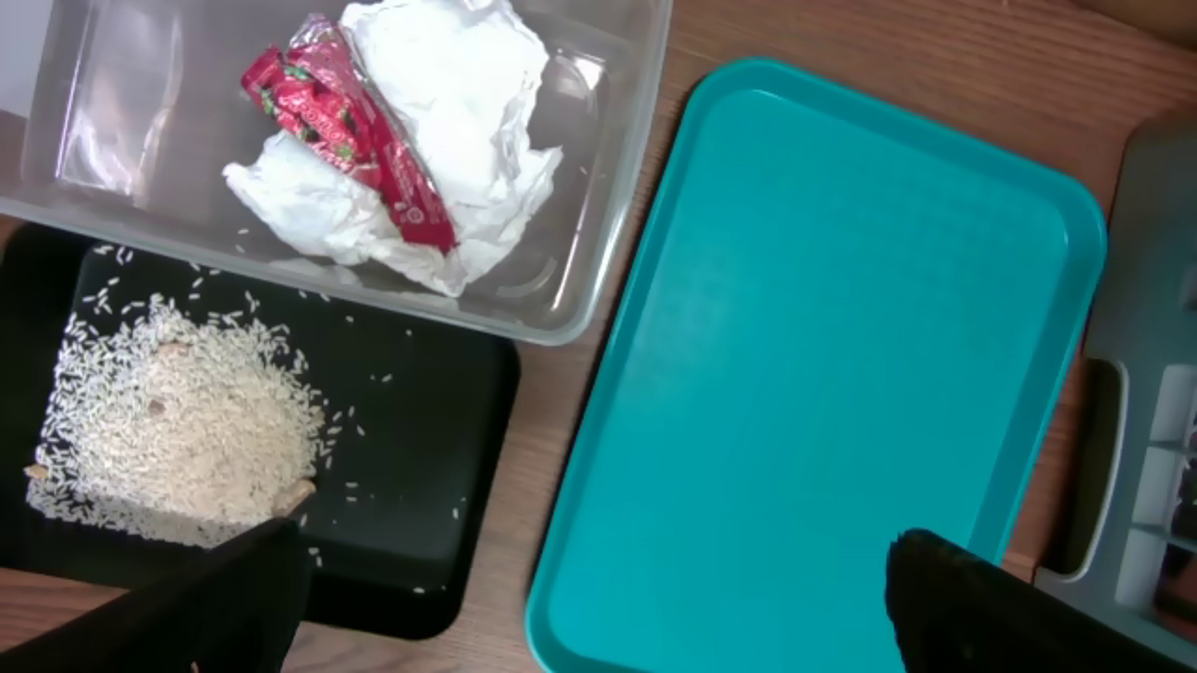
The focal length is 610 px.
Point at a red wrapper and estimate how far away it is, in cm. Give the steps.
Position in the image: (346, 129)
Edge pixels: (284, 48), (421, 245)
Size in pixels = √((421 - 284)² + (245 - 48)²) = 240 px
Actual size ≈ 12.2 cm
Depth = focal length · actual size / size in pixels = 610 · 12.2 / 240 = 31.0 cm
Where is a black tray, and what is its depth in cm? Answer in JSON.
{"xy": [421, 466], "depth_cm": 37.4}
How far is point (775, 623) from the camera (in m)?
0.409
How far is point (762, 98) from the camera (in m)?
0.387
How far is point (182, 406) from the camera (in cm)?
35.3
